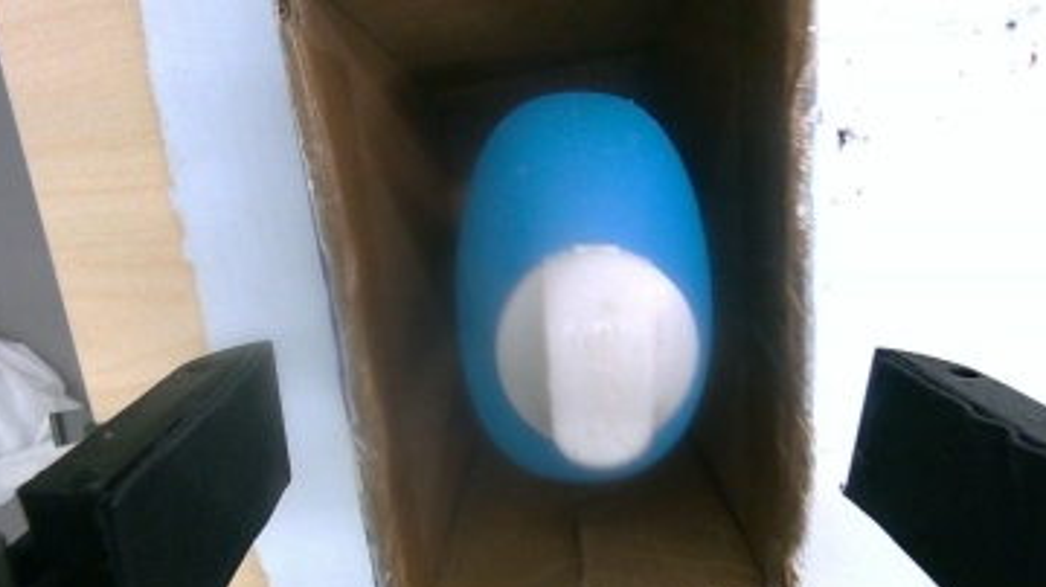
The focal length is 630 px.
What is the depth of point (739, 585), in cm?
14.6
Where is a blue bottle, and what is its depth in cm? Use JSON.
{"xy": [585, 262], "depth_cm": 12.4}
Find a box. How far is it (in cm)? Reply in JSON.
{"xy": [512, 553], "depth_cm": 17.3}
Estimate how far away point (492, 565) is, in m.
0.171
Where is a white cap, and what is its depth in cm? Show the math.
Pixel: (597, 329)
Endpoints: (520, 283), (672, 414)
Apparent span = sqrt((672 - 520)^2 + (414 - 283)^2) = 201 px
Actual span ≈ 4.0 cm
Depth = focal length * actual span / apparent span = 630 * 4.0 / 201 = 12.5 cm
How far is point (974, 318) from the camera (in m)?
0.282
